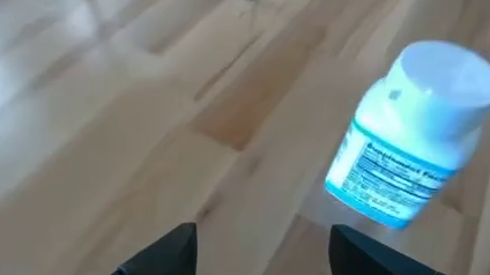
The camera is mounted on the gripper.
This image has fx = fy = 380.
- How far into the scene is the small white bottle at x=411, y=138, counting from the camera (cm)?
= 15
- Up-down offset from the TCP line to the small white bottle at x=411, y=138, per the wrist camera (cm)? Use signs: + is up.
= +2
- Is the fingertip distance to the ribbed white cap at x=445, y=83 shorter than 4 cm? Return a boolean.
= False
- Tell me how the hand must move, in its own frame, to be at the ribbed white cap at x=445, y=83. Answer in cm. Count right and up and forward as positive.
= (+7, +4, +5)
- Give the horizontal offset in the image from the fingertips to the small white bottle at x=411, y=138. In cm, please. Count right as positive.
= +6
